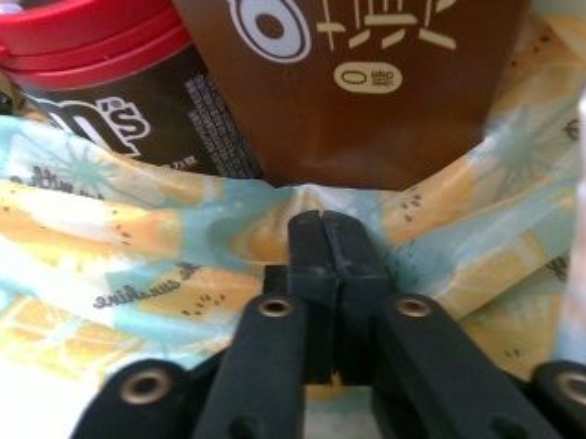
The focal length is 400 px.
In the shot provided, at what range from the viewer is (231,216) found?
5.31 inches

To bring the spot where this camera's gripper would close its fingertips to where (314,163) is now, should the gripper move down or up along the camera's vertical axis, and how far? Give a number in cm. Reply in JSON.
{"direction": "up", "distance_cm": 2.4}

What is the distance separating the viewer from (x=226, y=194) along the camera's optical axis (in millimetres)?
137

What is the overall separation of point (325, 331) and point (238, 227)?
6.6 cm

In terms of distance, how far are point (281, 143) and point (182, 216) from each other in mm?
40

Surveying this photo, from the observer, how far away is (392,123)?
10.9 centimetres

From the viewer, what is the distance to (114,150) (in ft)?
0.44

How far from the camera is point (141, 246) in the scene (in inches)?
5.18

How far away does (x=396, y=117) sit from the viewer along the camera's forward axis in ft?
0.35

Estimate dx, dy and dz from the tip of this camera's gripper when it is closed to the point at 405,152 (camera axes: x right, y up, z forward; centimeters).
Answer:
(2.6, 2.6, 0.5)

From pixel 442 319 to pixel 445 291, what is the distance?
0.074ft

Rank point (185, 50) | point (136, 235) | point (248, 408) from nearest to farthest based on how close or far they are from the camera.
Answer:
point (248, 408), point (185, 50), point (136, 235)

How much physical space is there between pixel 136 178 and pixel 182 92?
0.04 metres

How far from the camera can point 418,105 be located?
10.2 cm

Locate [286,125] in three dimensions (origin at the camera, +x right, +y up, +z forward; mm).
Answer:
(-2, 28, 119)

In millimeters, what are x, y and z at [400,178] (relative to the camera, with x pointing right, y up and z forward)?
(30, 12, 112)

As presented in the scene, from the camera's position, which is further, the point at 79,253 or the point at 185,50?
the point at 79,253

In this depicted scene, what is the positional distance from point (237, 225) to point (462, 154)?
74mm

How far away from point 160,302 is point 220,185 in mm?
44

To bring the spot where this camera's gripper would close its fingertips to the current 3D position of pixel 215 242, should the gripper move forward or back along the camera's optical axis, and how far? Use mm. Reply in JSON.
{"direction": "forward", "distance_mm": 22}

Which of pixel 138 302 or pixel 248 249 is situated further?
pixel 248 249

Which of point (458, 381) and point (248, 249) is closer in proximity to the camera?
point (458, 381)

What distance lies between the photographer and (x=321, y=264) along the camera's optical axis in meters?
0.08

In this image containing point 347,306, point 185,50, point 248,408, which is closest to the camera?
point 248,408

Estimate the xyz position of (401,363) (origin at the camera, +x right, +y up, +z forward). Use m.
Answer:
(0.017, -0.022, 0.061)

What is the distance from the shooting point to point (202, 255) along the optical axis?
0.441ft

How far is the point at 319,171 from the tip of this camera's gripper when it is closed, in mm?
27
